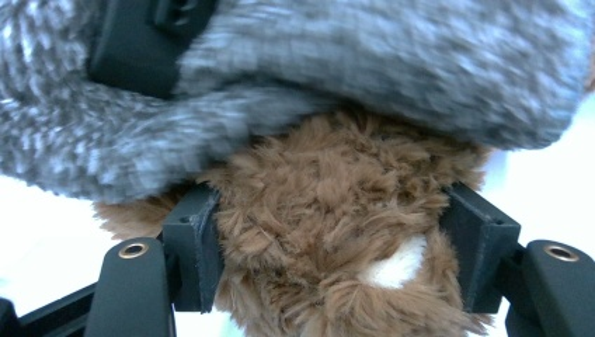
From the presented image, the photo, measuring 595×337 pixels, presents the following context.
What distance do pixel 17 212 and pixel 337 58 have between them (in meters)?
0.354

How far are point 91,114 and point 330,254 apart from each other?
0.092 metres

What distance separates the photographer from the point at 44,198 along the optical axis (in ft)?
0.959

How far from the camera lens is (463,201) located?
0.077 m

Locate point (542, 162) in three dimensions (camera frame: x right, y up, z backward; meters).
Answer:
(0.166, 0.005, -0.206)

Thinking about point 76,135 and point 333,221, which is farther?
point 76,135

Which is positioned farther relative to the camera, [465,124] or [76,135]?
[76,135]

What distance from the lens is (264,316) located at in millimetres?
83

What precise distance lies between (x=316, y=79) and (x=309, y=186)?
0.031 m

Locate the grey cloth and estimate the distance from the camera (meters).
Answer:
(351,63), 0.083 meters

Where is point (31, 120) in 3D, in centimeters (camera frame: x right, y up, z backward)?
(-8.8, 1.6, -9.9)

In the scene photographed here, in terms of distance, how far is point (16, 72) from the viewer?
0.094 meters

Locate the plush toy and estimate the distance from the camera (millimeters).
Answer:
(330,232), 80 millimeters

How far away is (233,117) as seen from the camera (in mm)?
98

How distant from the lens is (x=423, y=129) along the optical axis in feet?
0.269

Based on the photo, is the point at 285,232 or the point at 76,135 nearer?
the point at 285,232

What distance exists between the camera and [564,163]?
201mm

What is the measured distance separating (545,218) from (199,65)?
0.209 meters

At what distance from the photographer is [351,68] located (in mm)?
84
